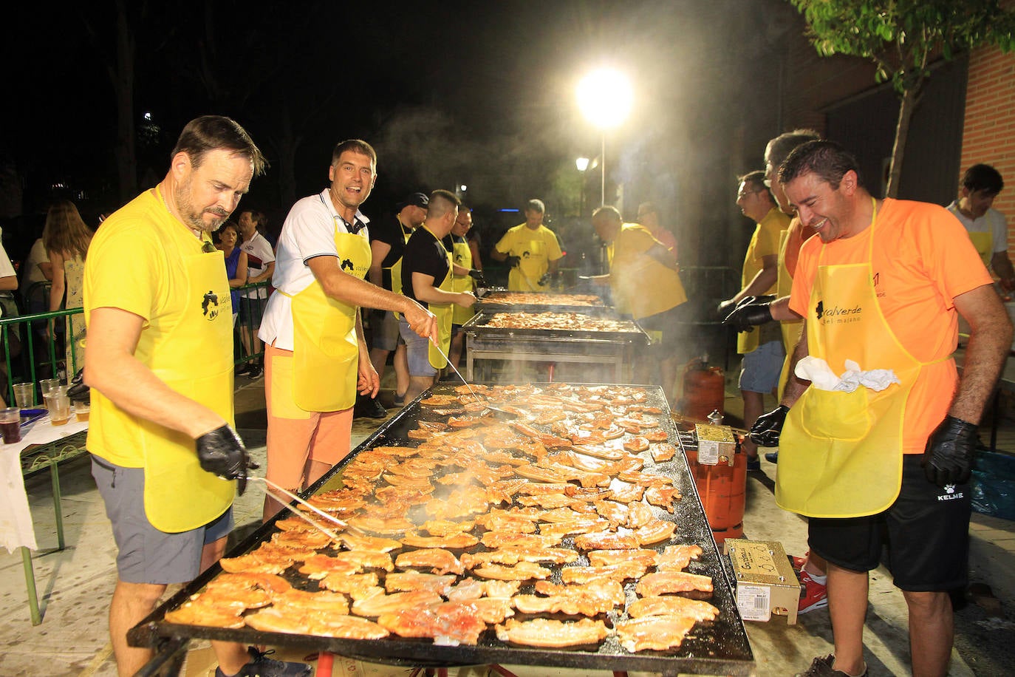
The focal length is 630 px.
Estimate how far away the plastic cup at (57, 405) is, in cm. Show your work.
Endpoints: (54, 387), (63, 424)
True span ≈ 22.5 cm
Span in pixels = √((63 - 54)² + (424 - 387)²) = 38 px
Distance from the camera = focal length · true span / span in pixels = 630 · 22.5 / 38 = 373.0 cm
